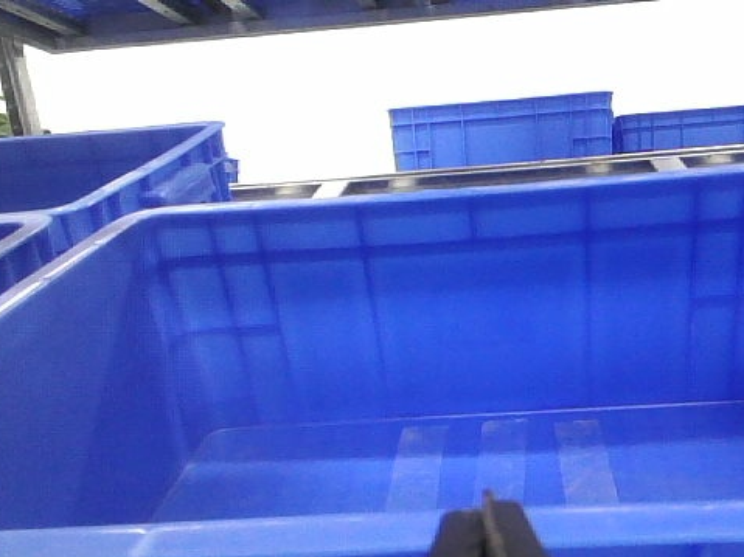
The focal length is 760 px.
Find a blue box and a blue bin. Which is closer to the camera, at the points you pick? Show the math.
Blue box: pixel (727, 124), depth ≈ 182.4 cm
Blue bin: pixel (547, 128), depth ≈ 150.1 cm
Compare the depths: 150.1 < 182.4
Answer: blue bin
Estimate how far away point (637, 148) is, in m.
1.847
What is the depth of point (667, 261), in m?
0.479
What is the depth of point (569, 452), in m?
0.491
